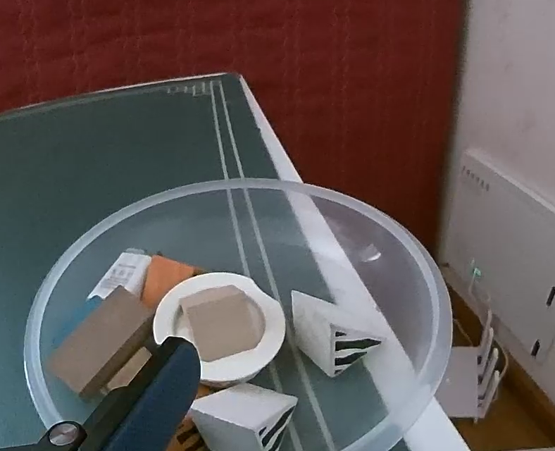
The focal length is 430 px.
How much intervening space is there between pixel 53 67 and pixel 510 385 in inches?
47.17

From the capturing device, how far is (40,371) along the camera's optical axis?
0.608 ft

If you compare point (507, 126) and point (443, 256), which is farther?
point (443, 256)

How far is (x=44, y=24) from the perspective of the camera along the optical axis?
0.61 metres

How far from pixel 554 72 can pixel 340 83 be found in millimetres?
409

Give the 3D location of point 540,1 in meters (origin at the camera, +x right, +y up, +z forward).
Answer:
(0.449, 0.409, 0.599)

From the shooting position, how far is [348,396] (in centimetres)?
20.6

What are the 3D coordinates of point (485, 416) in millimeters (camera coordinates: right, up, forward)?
(477, -469, 889)

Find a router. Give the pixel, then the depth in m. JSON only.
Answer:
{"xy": [474, 381], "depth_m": 0.960}

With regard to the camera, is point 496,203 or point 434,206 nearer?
point 496,203

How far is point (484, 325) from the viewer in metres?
0.98

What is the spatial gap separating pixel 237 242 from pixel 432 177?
0.81 metres

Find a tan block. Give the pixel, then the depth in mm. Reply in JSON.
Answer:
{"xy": [220, 325], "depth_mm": 206}

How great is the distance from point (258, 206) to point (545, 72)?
0.64 m

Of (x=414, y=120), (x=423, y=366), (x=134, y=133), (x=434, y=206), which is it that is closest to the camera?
(x=423, y=366)

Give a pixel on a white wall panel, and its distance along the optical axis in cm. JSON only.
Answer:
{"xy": [520, 251], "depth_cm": 81.1}

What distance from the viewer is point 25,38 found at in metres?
0.61

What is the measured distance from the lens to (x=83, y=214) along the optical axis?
14.31 inches

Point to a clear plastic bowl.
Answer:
(421,272)

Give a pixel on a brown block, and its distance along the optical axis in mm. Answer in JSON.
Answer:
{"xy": [101, 346], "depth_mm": 194}

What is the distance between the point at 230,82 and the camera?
648mm

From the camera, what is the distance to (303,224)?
314 mm
